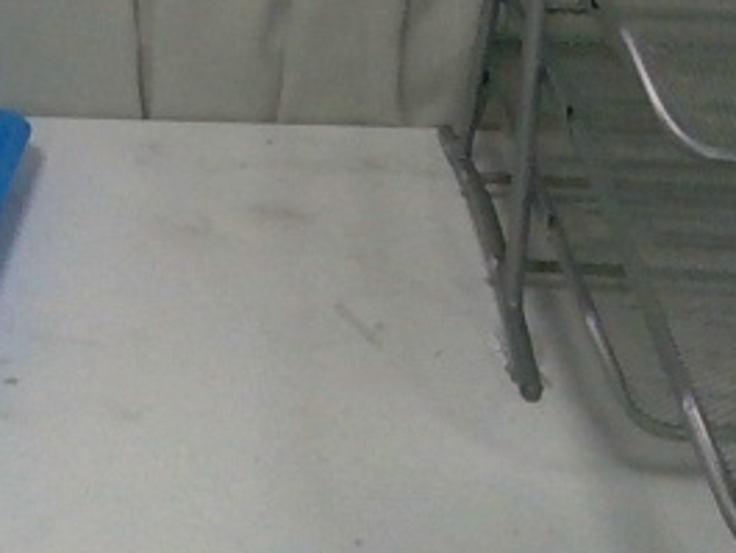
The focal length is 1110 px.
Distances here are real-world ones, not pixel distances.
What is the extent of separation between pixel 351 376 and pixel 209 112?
0.27m

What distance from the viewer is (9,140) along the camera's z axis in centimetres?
64.9

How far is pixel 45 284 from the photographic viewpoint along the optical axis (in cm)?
56.9

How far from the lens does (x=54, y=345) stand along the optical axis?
527 mm

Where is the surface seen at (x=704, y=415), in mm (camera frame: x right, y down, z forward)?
(102, 42, 362)

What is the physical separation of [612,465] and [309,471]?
132mm

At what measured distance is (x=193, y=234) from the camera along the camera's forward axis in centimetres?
62.4

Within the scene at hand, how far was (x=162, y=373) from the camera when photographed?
1.707 ft

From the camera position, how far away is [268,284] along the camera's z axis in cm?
59.2

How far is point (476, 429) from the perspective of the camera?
51.1cm

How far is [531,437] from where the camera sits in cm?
51.2

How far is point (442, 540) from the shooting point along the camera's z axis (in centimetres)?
45.4

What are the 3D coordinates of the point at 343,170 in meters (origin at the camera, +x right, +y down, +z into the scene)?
(-0.017, -0.067, 0.705)

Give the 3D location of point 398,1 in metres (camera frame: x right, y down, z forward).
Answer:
(0.018, -0.170, 0.688)

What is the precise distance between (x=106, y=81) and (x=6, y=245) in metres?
0.16

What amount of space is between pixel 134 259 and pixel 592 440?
0.25m

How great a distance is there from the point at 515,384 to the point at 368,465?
9.4cm
